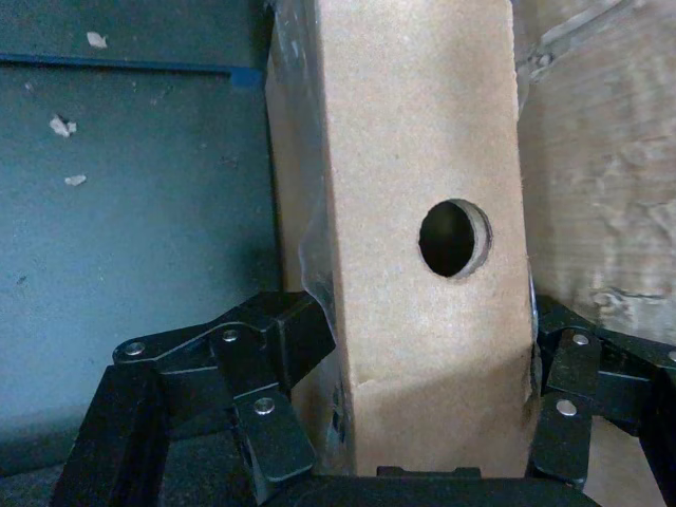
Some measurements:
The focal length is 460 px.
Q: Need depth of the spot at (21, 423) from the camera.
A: about 8.6 inches
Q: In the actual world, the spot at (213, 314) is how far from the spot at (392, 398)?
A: about 5.9 inches
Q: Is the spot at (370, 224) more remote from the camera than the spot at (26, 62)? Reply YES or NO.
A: NO
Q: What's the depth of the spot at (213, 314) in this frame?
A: about 9.5 inches
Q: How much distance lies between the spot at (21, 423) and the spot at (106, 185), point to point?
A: about 4.5 inches
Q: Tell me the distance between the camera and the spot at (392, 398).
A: about 4.4 inches
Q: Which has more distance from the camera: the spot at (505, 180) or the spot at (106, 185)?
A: the spot at (106, 185)
